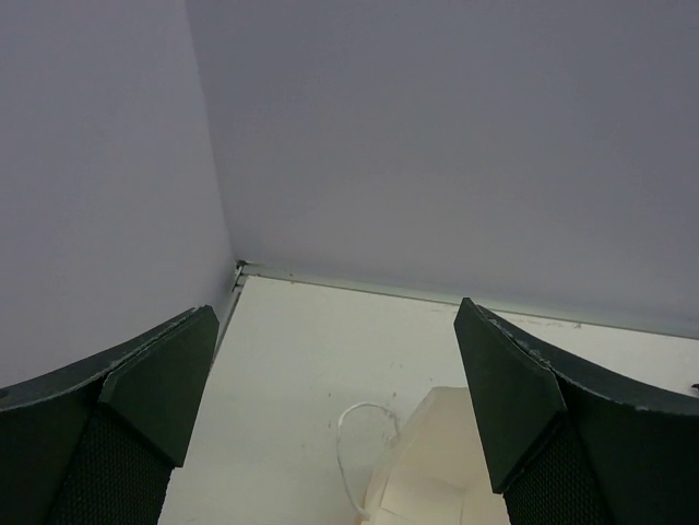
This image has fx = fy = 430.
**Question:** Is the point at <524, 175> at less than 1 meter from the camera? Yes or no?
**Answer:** yes

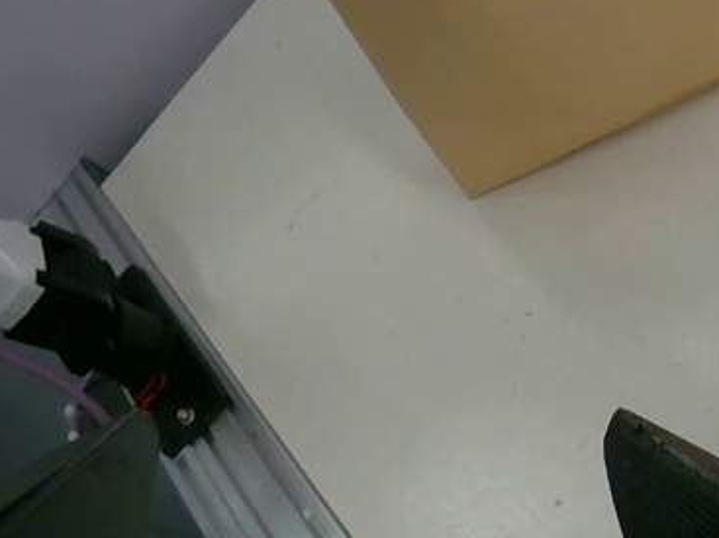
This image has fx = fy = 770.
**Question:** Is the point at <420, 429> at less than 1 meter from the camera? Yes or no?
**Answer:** yes

